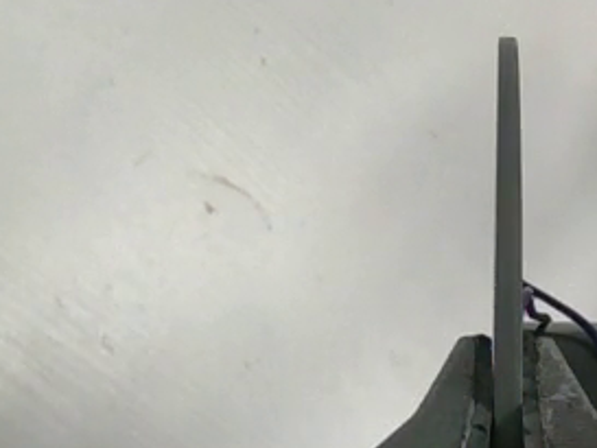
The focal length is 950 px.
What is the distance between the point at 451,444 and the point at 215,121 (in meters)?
0.385

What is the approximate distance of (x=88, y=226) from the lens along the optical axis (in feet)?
1.399

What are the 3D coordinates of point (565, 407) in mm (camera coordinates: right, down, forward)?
(30, 21, 105)

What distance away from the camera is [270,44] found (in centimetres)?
49.9

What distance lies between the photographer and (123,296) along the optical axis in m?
0.424

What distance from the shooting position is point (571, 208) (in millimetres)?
567

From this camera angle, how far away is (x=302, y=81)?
1.646 ft

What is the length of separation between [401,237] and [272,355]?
3.92 inches

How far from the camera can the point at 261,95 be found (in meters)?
0.486

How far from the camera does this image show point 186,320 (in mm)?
433

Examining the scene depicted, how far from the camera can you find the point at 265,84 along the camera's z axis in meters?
0.490

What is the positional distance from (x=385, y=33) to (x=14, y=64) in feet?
0.649

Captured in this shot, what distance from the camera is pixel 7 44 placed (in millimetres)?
436

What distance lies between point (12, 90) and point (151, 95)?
0.192ft

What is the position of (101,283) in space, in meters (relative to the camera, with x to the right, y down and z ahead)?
(-0.078, 0.025, 0.422)

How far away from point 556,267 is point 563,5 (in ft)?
0.627

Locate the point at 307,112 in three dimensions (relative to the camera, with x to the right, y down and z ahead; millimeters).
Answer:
(7, -56, 497)
